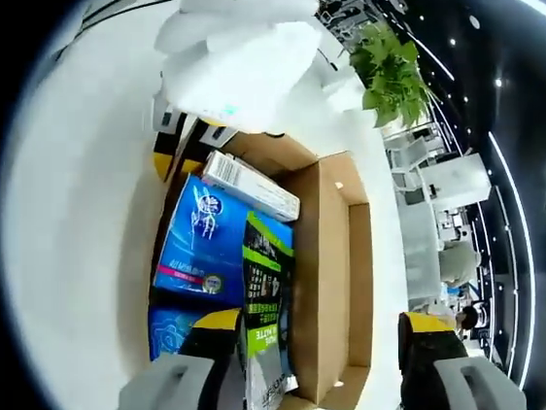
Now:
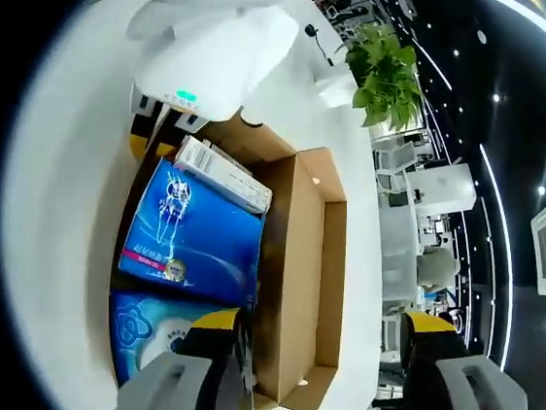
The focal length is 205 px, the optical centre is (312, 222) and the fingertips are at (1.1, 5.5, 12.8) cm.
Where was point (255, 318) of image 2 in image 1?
[293, 323]
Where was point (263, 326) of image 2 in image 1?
[301, 331]
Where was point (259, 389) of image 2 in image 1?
[299, 392]
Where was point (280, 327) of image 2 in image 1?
[317, 331]
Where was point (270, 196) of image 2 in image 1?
[298, 204]
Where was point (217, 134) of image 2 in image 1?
[240, 147]
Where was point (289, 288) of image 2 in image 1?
[323, 293]
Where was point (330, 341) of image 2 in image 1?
[362, 342]
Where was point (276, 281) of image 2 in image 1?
[310, 287]
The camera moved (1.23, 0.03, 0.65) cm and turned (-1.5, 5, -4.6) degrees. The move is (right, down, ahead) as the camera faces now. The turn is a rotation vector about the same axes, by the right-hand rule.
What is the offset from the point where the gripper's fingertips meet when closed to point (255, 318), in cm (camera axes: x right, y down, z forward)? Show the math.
In image 1: (293, 323)
Lens distortion: too large to triangulate
Estimated depth: about 19.0 cm
Right of the camera: about -5.9 cm
Down from the camera: about 10.0 cm
From the fingertips = (right, down, depth) - fingertips = (-5.9, 10.0, 19.0) - (1.1, 5.5, 12.8) = (-7.0, 4.5, 6.2) cm
Between the fingers? no
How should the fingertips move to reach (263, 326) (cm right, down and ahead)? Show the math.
In image 1: (301, 331)
Lens distortion: too large to triangulate
Estimated depth: about 18.4 cm
Right of the camera: about -4.9 cm
Down from the camera: about 10.6 cm
From the fingertips = (right, down, depth) - fingertips = (-4.9, 10.6, 18.4) - (1.1, 5.5, 12.8) = (-6.0, 5.1, 5.6) cm
Between the fingers? no
